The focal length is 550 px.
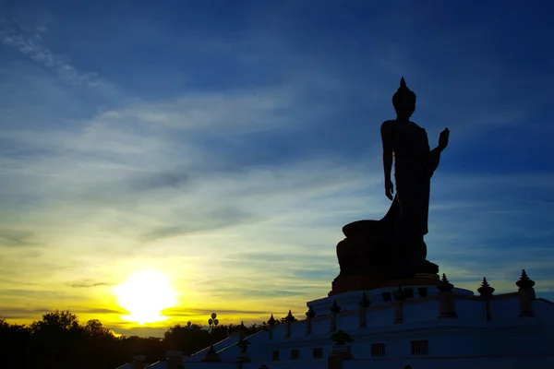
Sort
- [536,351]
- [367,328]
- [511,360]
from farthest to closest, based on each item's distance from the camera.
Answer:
[367,328]
[536,351]
[511,360]

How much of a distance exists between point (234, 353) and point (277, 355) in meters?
2.89

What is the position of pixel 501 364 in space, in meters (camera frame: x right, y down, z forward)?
(6.37, 5.11, 15.64)

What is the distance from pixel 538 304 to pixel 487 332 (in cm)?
209

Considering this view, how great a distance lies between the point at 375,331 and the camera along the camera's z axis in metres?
23.3

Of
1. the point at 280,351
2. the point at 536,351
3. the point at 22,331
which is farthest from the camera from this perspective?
the point at 22,331

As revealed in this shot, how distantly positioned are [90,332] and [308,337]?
59.4m

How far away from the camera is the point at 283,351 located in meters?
30.5

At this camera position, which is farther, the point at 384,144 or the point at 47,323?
the point at 47,323

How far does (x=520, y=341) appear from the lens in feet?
65.8

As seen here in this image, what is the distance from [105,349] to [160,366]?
44784mm

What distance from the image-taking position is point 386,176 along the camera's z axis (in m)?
32.0

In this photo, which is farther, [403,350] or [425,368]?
[403,350]

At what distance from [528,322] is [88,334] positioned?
219 feet

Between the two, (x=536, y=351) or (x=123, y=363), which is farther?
(x=123, y=363)

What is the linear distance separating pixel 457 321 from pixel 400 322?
9.11ft

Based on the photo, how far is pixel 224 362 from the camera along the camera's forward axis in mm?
30969

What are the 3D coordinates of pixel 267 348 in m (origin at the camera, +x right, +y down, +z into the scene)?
(-0.56, 9.51, 32.03)

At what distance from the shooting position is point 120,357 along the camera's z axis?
71.9m

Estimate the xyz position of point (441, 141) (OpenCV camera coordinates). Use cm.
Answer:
(878, -229, 2941)

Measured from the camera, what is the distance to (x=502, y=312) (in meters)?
20.9

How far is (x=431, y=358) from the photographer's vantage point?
690 inches

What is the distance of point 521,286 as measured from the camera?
2019 cm
